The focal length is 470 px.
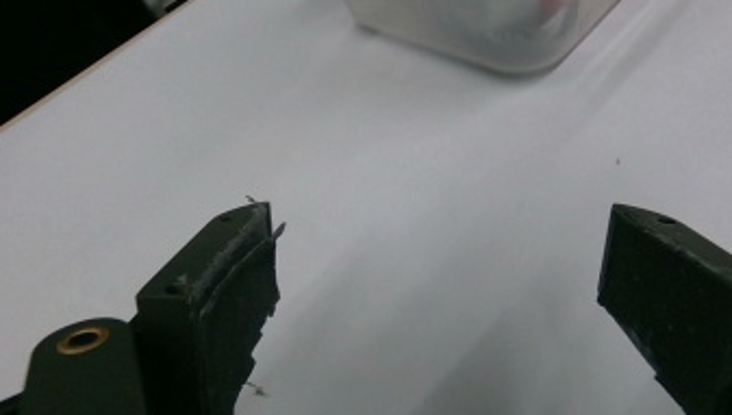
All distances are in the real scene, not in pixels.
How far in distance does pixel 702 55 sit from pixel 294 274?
0.184m

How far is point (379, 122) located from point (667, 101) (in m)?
0.117

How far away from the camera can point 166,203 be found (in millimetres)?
226

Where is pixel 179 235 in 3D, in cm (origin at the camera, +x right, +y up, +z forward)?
(-8.0, -1.2, 20.9)

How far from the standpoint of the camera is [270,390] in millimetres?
153

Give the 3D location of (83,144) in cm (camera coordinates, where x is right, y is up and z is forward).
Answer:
(-16.2, 3.6, 28.1)

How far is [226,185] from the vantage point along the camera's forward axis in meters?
0.220

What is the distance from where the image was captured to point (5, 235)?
9.80 inches

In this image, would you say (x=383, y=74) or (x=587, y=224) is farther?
(x=383, y=74)

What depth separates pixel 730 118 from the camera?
15.9cm

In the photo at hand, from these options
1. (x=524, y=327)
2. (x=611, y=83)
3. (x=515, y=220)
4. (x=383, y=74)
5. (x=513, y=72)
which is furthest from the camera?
(x=383, y=74)

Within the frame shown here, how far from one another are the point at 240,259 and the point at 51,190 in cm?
23.1

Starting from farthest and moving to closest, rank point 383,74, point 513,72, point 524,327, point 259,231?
point 383,74 → point 513,72 → point 524,327 → point 259,231

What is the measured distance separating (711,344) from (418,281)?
9.8 cm

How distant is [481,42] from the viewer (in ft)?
0.631

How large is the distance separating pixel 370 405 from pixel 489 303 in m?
0.048

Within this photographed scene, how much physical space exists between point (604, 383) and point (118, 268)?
0.191 metres

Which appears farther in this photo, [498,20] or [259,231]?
[498,20]

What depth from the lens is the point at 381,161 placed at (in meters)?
0.198

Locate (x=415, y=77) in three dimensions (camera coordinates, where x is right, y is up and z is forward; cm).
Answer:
(2.4, 6.3, 22.5)

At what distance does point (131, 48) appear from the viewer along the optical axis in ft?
1.111

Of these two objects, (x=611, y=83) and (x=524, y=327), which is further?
(x=611, y=83)

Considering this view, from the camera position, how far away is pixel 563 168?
0.553 feet
